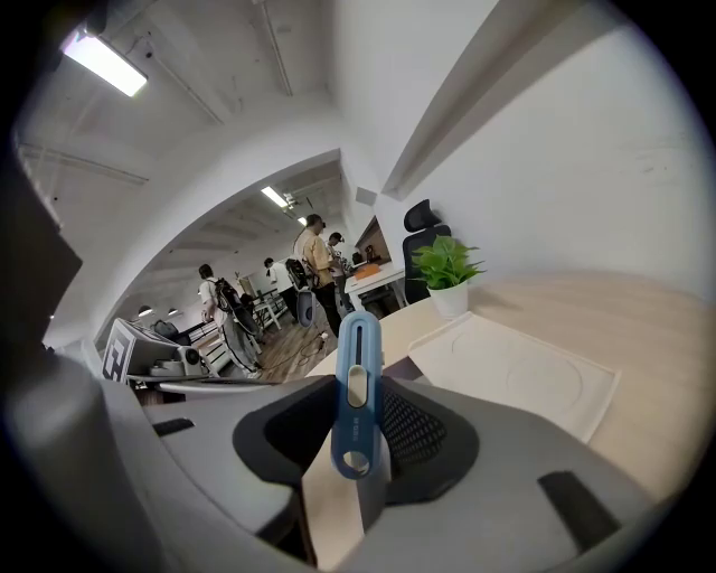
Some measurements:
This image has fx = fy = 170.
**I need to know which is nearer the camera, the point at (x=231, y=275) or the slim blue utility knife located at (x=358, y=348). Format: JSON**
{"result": "slim blue utility knife located at (x=358, y=348)"}

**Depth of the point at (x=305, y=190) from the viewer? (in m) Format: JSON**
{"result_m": 3.412}

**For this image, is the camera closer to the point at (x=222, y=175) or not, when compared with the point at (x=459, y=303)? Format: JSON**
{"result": false}

